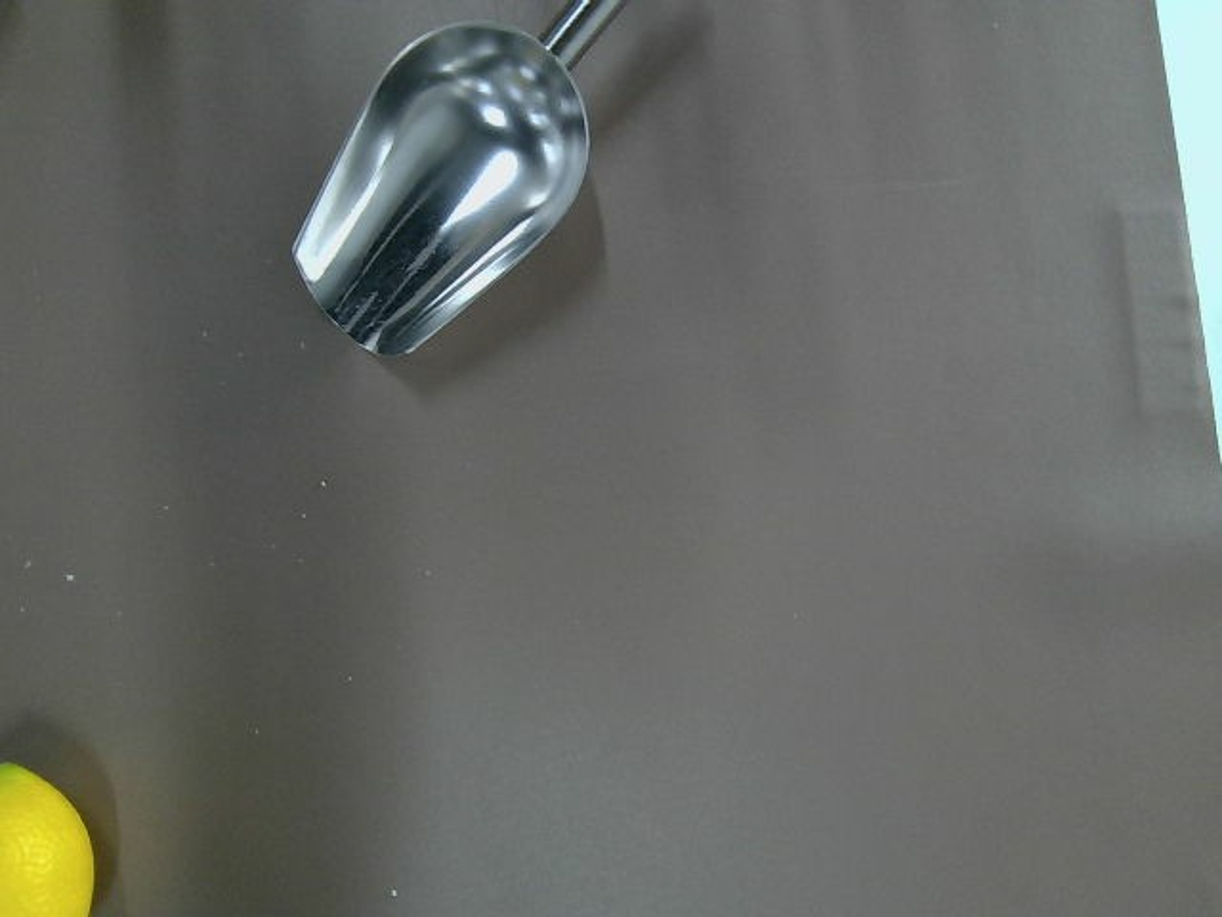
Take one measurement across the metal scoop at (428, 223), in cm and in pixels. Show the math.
True span: about 14.9 cm
Endpoints: (361, 343), (534, 39)
Apparent span = sqrt((534 - 361)^2 + (343 - 39)^2) = 350 px
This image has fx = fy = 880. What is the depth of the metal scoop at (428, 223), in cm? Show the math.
Depth = focal length * true span / apparent span = 880 * 14.9 / 350 = 37.5 cm
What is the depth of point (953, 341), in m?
0.408
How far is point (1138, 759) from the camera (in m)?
0.395
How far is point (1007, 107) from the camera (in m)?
0.417
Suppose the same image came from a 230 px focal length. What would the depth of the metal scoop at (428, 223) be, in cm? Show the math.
Depth = focal length * true span / apparent span = 230 * 14.9 / 350 = 9.8 cm
